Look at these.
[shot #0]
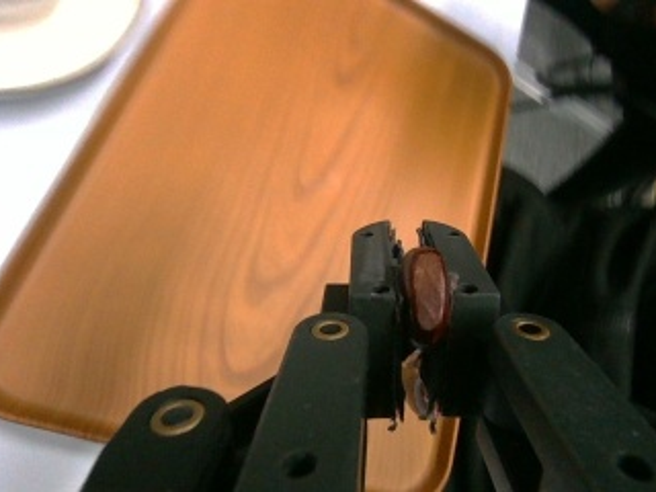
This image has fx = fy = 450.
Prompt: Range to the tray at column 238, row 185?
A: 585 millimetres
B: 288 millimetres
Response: B

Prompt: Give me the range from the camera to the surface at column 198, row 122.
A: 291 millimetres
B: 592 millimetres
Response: A

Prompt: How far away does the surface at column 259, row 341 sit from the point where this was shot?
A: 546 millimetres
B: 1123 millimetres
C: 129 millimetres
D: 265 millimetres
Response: D

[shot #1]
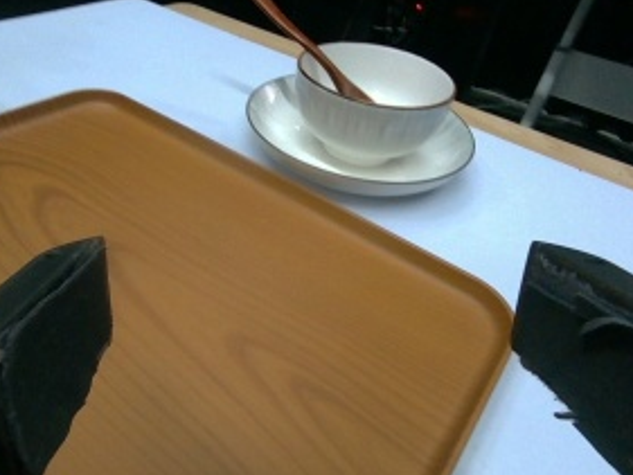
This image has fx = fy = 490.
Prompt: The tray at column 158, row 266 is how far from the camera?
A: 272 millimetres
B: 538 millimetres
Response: A

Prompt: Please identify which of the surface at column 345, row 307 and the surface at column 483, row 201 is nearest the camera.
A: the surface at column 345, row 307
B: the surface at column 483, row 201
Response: A

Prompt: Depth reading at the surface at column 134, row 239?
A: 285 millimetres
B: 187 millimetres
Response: A

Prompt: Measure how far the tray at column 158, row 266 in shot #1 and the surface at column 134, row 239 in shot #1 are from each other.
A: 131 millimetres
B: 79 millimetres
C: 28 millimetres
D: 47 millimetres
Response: C

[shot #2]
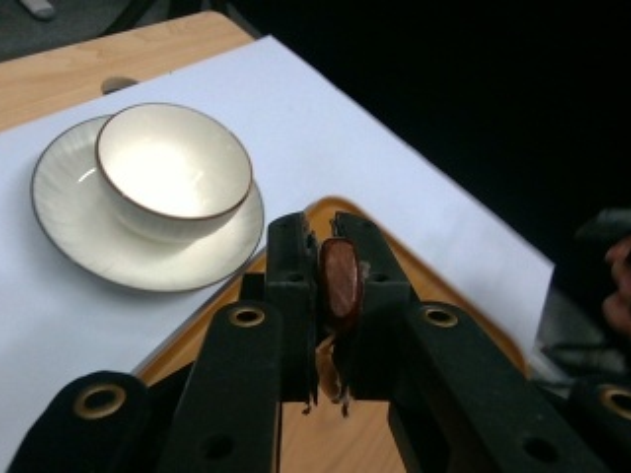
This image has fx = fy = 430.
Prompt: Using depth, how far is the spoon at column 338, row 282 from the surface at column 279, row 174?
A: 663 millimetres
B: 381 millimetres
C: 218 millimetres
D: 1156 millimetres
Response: B

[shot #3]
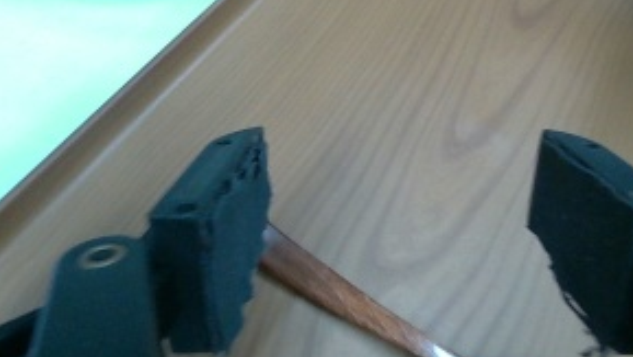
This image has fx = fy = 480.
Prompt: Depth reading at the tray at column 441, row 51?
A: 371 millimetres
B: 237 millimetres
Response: B

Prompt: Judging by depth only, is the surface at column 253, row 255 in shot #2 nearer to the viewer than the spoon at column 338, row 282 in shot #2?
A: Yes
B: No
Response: B

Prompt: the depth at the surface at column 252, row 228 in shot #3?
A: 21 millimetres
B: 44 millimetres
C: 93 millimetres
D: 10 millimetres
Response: C

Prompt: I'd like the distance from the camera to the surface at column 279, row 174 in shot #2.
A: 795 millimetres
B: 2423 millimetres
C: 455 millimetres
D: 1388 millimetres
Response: C

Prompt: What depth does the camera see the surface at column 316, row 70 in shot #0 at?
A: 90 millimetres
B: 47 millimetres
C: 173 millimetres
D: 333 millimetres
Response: D

